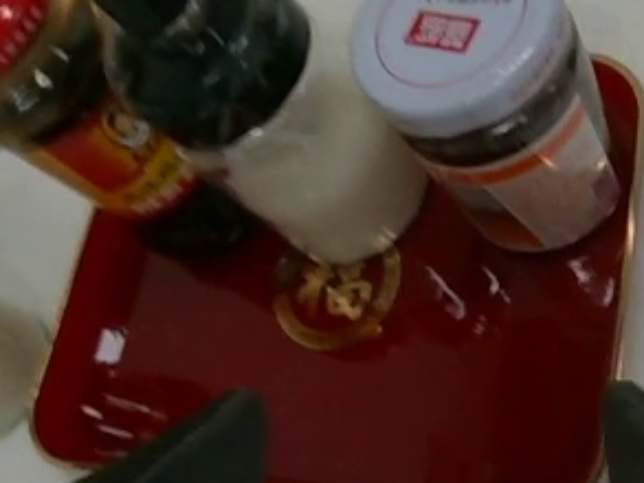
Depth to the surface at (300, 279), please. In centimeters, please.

Around 34.7 cm.

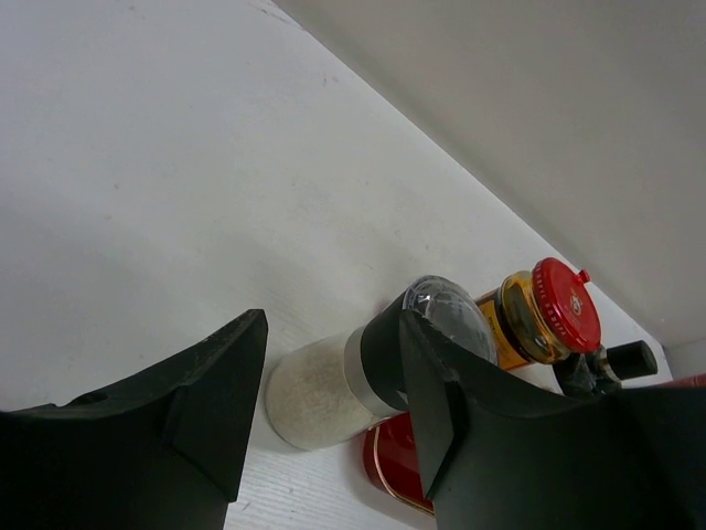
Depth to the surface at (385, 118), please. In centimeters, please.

Around 52.6 cm.

